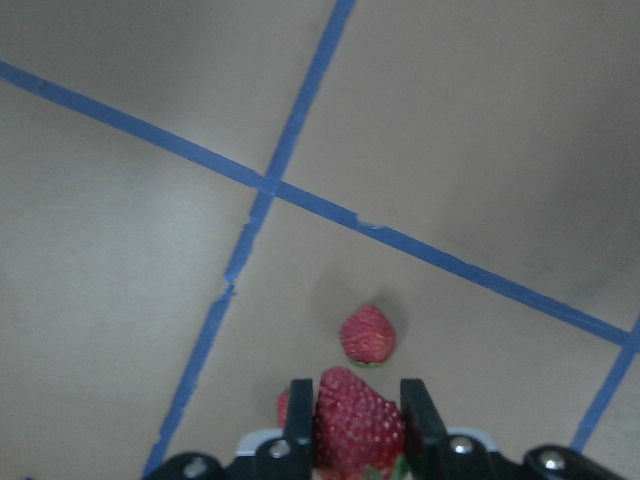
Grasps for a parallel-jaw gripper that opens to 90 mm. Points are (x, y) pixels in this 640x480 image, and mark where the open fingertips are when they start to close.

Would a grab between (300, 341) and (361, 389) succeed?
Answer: No

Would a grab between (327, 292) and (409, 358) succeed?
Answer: Yes

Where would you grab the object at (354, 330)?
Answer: [[323, 345], [407, 316]]

